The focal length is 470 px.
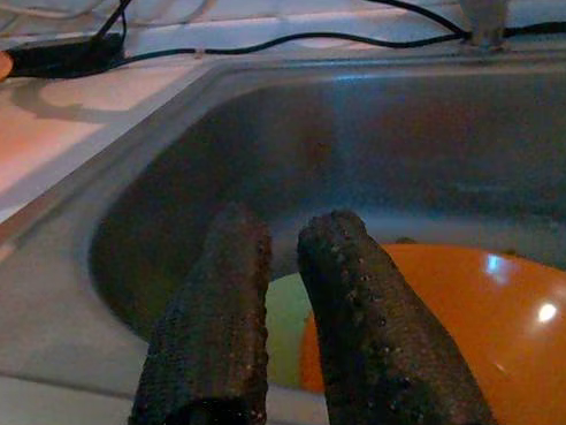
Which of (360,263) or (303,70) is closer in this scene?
(360,263)

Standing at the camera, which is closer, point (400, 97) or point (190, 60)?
point (400, 97)

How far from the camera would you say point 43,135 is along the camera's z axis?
0.35 meters

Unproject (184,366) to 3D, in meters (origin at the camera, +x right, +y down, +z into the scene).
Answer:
(-0.013, 0.020, 0.061)

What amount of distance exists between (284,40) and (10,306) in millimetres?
430

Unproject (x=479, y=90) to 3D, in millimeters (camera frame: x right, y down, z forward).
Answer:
(176, -110, 421)

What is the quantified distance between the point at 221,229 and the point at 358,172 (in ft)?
1.29

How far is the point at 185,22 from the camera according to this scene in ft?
1.76

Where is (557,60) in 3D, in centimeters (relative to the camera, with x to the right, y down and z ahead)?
(23.8, -13.3, 40.7)

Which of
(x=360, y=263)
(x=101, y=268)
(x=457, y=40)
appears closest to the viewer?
(x=360, y=263)

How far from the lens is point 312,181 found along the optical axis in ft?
1.55

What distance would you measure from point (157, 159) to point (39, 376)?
186mm

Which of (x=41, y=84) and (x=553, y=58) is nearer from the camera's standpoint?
(x=553, y=58)

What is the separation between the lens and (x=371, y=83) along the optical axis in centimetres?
43.5

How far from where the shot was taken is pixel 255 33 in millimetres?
521

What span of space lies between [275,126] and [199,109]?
0.09 meters

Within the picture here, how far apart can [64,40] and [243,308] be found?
1.906ft

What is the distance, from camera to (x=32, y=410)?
0.414ft

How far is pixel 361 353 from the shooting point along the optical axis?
6.8cm

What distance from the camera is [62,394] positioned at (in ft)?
0.43

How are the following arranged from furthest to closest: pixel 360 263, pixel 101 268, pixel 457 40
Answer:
pixel 457 40 → pixel 101 268 → pixel 360 263

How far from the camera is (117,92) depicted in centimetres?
43.8

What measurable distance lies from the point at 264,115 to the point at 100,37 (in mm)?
228
